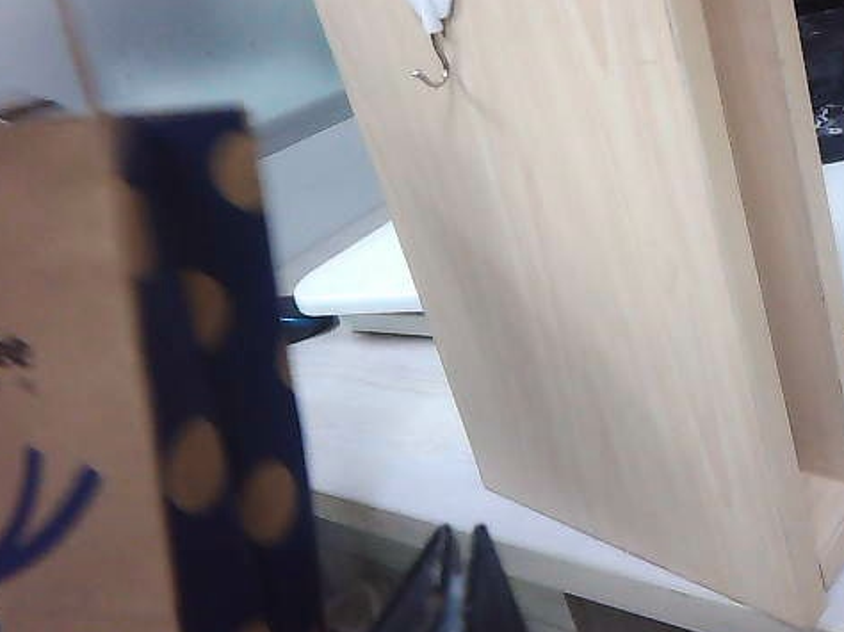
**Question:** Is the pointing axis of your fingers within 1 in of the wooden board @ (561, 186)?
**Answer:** no

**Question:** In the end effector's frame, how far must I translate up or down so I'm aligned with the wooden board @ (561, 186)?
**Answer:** 2.8 in down

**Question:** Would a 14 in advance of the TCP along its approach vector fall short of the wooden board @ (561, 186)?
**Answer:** no

